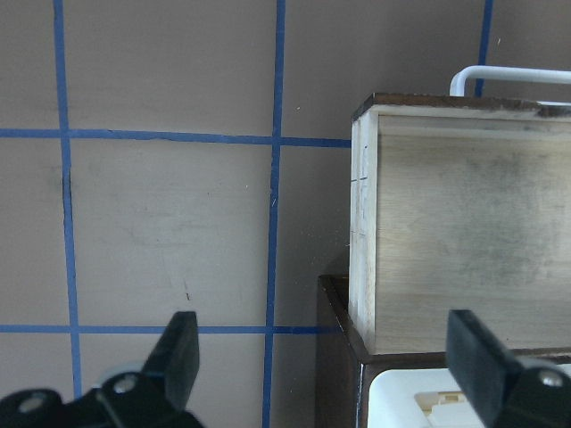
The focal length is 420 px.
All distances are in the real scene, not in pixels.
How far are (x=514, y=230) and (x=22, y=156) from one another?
535 mm

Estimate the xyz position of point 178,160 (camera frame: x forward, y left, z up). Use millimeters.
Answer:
(487, 133, 61)

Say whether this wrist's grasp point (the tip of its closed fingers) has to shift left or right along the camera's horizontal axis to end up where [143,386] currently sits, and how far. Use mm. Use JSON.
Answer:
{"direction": "left", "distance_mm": 46}

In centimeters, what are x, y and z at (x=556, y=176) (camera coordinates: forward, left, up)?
(41.3, -26.2, 3.6)

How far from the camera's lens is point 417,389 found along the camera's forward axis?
0.29 m

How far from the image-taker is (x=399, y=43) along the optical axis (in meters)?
0.48

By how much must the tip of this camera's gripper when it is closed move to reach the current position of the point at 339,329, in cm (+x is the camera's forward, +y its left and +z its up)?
(22.4, -3.1, -6.9)

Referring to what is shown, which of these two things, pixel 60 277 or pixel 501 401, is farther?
pixel 60 277

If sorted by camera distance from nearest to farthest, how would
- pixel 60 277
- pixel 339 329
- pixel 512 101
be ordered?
pixel 512 101 → pixel 339 329 → pixel 60 277

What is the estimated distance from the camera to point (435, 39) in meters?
0.49

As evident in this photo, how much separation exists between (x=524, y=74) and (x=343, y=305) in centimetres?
27.1

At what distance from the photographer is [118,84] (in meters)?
0.47

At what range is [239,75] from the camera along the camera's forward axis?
18.76 inches

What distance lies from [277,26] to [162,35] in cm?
12.8

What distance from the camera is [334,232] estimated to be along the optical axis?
516 millimetres

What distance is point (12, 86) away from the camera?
460mm

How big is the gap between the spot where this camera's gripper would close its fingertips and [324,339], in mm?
328

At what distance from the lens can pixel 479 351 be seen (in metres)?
0.12

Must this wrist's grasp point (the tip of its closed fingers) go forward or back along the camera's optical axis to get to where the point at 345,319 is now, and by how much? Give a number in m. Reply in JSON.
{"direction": "forward", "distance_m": 0.232}

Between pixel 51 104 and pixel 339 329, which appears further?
pixel 51 104

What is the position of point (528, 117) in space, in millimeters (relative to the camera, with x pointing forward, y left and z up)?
(360, -204, 83)

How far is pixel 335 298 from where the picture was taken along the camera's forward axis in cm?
44.4

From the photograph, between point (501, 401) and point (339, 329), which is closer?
point (501, 401)

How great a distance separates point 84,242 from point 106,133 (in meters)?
0.13

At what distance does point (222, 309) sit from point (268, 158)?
0.20 m

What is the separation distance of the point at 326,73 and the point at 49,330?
0.46m

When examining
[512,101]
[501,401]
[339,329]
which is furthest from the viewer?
[339,329]
